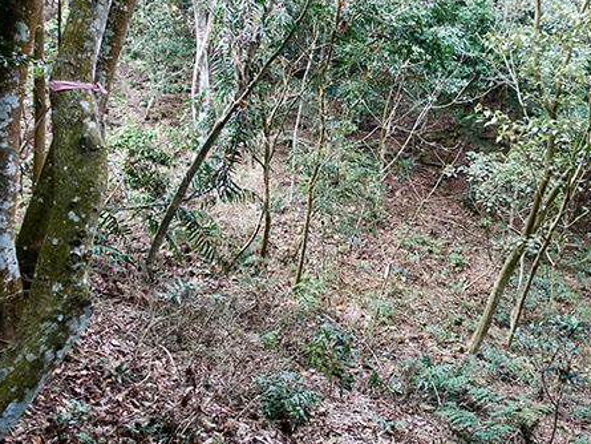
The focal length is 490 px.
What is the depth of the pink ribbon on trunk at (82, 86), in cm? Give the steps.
Edge pixels: (48, 86), (105, 88)
Real size ≈ 21.4 cm
Size in the image = √((105 − 48)² + (88 − 86)²) = 57 px
Distance from the camera = focal length × real size / size in the image = 490 × 21.4 / 57 = 184.0 cm
